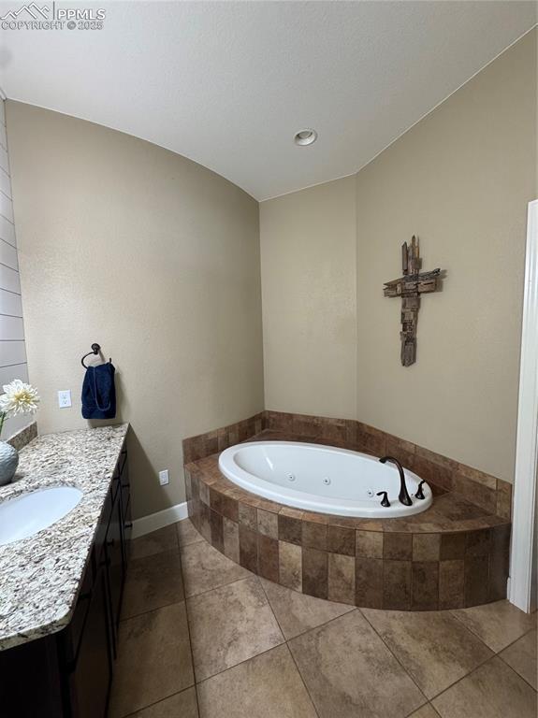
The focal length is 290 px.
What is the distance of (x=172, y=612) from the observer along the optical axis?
1.55 m

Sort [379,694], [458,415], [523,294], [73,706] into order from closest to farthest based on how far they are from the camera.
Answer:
[73,706] < [379,694] < [523,294] < [458,415]

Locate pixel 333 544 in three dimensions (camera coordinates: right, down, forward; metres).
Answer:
(0.34, 0.99, 1.54)

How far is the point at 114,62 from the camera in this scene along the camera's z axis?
144cm

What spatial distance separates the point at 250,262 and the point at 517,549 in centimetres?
275

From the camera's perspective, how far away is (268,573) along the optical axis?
1730 millimetres

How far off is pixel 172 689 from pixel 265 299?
105 inches

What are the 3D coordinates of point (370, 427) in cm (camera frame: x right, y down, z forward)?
(87, 59, 249)

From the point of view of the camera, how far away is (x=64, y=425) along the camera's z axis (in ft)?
6.11

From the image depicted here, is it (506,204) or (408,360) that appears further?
(408,360)

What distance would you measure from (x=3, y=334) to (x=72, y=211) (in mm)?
874

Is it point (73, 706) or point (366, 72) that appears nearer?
point (73, 706)

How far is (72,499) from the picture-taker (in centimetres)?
118

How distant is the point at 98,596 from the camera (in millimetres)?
1022

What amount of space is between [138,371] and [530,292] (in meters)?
2.36

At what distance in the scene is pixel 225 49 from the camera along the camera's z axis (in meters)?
1.39

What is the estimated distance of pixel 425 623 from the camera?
1452 mm

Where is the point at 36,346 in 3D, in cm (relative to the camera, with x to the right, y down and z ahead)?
(-142, -8, 176)

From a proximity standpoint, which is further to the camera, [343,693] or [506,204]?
[506,204]

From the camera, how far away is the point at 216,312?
2.48 meters

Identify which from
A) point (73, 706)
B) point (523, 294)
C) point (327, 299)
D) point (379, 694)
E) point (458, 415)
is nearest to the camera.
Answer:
point (73, 706)

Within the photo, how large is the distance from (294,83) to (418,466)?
249 cm

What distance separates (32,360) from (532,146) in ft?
9.50
